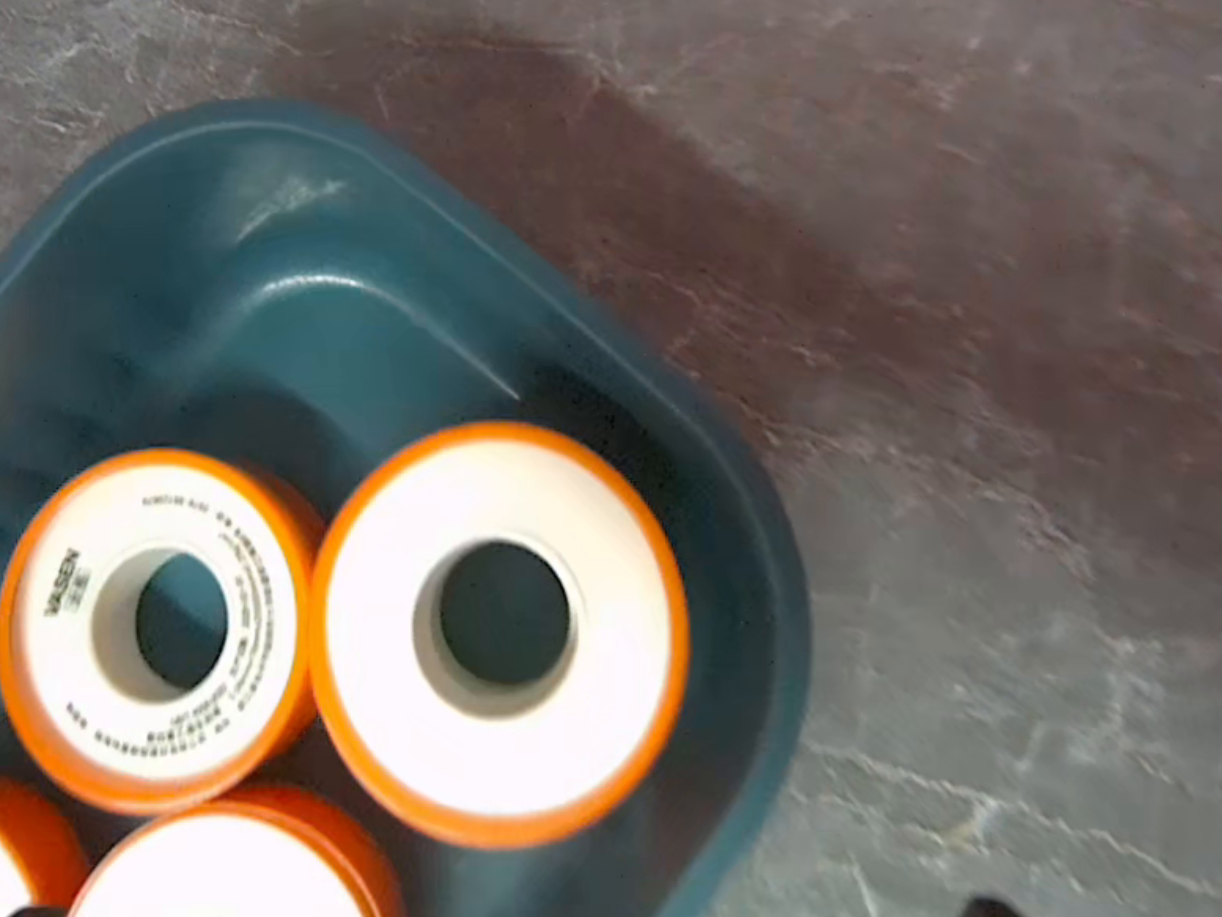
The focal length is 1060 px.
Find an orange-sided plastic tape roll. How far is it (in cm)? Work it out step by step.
Location: (499, 765)
Endpoints: (315, 634), (688, 634)
Span in pixels = 688 - 315 = 373 px
Physical span ≈ 6.8 cm
Distance from the camera = focal length × physical span / span in pixels = 1060 × 6.8 / 373 = 19.3 cm
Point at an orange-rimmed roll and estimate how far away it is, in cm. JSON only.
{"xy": [142, 746], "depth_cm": 22.3}
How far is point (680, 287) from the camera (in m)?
0.253
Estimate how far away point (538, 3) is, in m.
0.268
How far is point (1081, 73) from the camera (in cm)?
25.2
